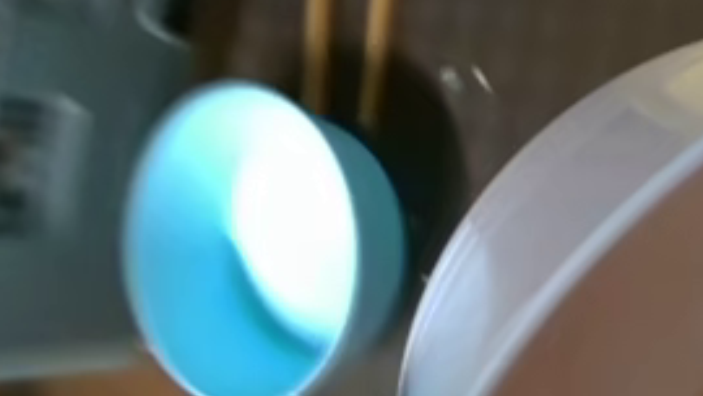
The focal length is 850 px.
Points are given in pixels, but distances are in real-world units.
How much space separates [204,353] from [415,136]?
12.3 cm

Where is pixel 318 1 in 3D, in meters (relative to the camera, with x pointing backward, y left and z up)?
(-0.352, 0.013, 0.082)

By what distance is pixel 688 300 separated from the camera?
4.64 inches

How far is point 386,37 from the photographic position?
330mm

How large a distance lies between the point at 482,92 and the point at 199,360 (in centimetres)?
15.5

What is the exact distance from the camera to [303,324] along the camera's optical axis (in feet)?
1.161

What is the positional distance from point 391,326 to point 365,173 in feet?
0.202

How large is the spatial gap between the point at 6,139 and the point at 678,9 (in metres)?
0.259

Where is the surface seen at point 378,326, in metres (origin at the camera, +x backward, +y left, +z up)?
(-0.318, -0.011, -0.048)

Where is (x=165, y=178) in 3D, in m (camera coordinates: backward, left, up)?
(-0.347, 0.075, 0.008)

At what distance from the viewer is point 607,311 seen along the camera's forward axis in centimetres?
11.5

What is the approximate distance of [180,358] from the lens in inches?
13.52

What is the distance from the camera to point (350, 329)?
0.291m

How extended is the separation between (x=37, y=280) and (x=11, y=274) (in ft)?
0.041

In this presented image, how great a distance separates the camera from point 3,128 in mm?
343

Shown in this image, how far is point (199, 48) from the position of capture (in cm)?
38.7

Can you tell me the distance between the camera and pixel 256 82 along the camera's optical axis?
0.375 meters
